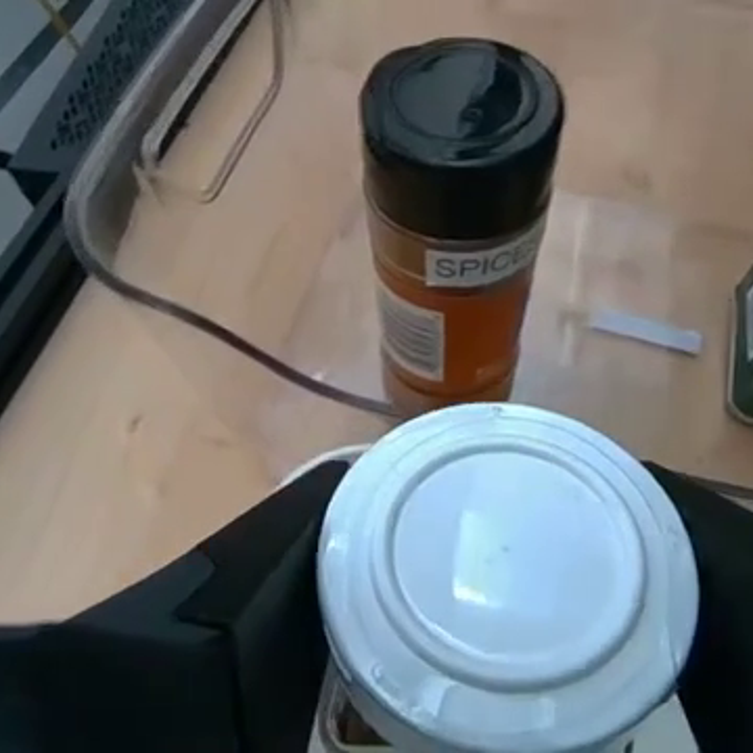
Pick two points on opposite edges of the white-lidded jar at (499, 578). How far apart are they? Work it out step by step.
Physical size ≈ 4.6 cm
Opposite edges: (318, 578), (697, 578)
Size in the image = 697 - 318 = 379 px
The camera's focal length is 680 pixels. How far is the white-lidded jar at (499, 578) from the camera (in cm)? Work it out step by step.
Depth = focal length * physical size / size in the image = 680 * 4.6 / 379 = 8.3 cm
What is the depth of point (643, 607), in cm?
7.7
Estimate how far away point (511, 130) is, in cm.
14.0
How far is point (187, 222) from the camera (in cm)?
27.4
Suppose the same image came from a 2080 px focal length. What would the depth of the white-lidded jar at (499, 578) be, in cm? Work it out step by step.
Depth = focal length * physical size / size in the image = 2080 * 4.6 / 379 = 25.2 cm
